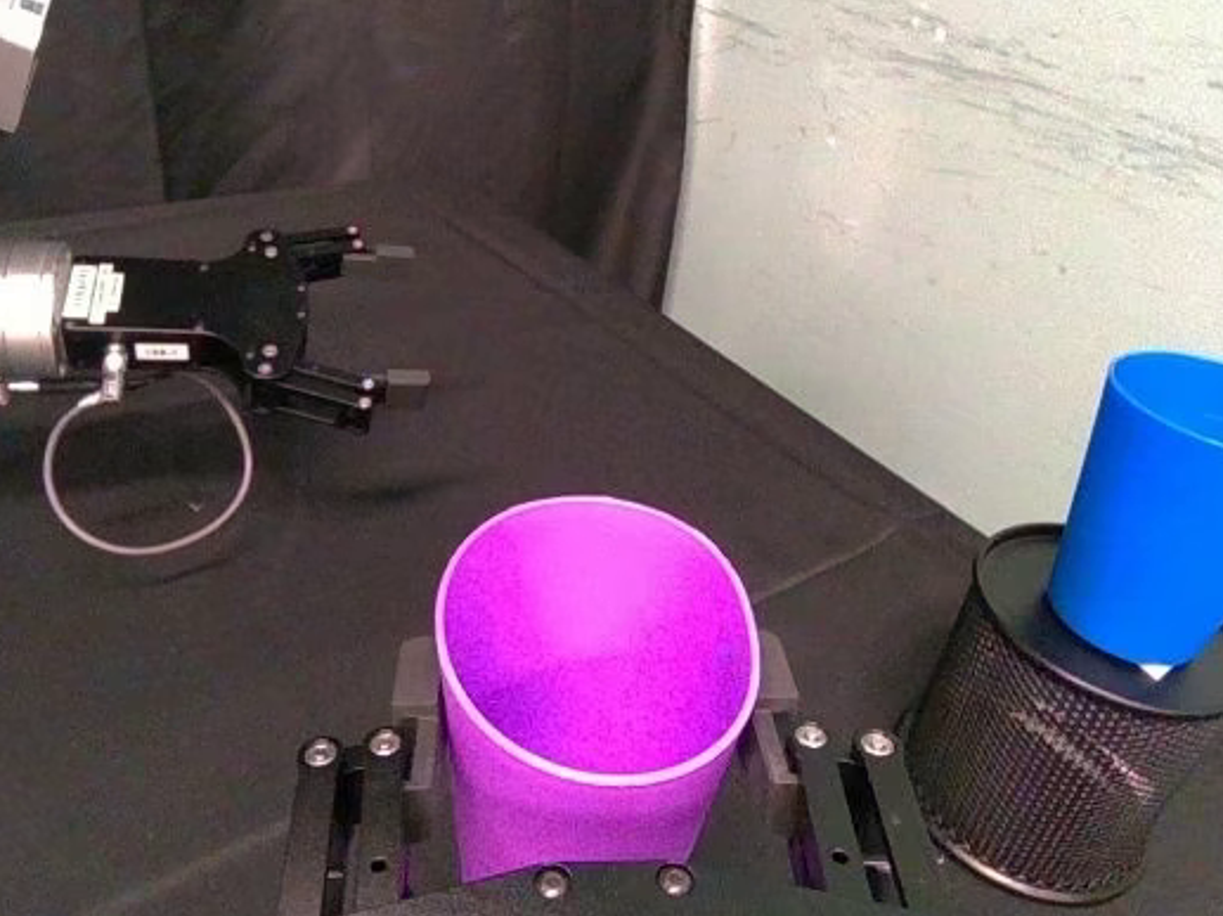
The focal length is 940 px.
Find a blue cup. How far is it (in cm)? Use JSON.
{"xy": [1172, 533], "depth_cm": 25.6}
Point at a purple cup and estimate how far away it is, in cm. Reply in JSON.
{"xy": [594, 618], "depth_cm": 17.3}
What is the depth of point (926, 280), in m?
0.794
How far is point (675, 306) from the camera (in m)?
1.104
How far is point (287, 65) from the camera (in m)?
0.810
